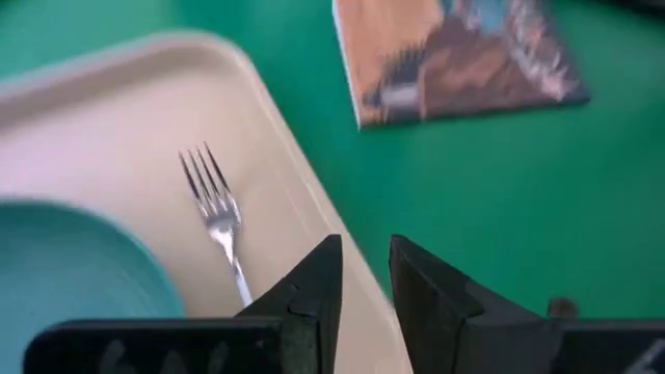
[INFO] fingertips → the fork near (215,202) (m): 0.199
[INFO] the tray near (105,113) left-right offset from the gripper axis (m): left by 0.221
[INFO] EE vertical move in image to aim at the tray near (105,113): up
[INFO] approach-axis distance from fingertips to the tray near (105,113) (m): 0.212
